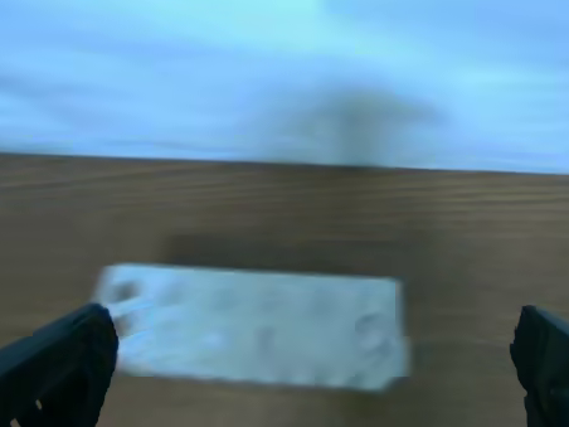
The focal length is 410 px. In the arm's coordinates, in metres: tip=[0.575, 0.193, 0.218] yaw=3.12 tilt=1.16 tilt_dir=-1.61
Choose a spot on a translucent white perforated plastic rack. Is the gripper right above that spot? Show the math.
Translucent white perforated plastic rack: pixel (232, 325)
Where the gripper would land: (328, 415)
Offset right in the image ≈ -0.055 m
Offset up in the image ≈ 0.038 m
Image right, in the arm's axes = (cos(yaw), sin(yaw)) = (cos(3.12), sin(3.12)) = (-1.000, 0.022)
Image up, in the arm's axes = (-sin(yaw), cos(yaw)) = (-0.022, -1.000)
Move = offset right × image right + offset up × image up = -0.055 × (-1.000, 0.022) + 0.038 × (-0.022, -1.000) = (0.054, -0.039) m
New position = tip + move = (0.575, 0.193) + (0.054, -0.039) = (0.629, 0.154) m
Length of the move = √(0.054² + (-0.039)²) = 0.067 m
Lined up (within 0.02 m)? 0.067 ≥ 0.02, so no
